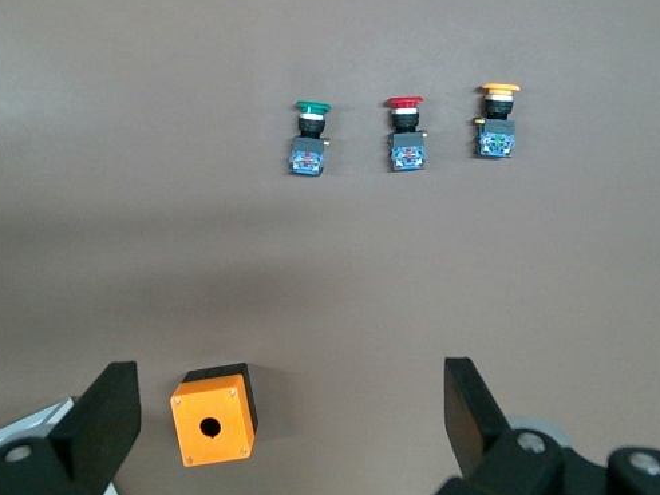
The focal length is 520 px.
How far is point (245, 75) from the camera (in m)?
0.57
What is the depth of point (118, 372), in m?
0.14
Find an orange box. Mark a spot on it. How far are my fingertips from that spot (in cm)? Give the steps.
Where the fingertips would meet: at (291, 368), depth ≈ 16.4 cm
Orange box: at (213, 411), depth ≈ 53.3 cm
Forward = object depth − fingertip depth = 53.3 − 16.4 = 36.9 cm
Right of the fingertips ≈ -10.5 cm
Down from the fingertips ≈ 18.0 cm
Total distance = √(forward² + right² + down²) = √(36.9² + (-10.5)² + 18.0²) = 42.4 cm
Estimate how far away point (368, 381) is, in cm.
59.1
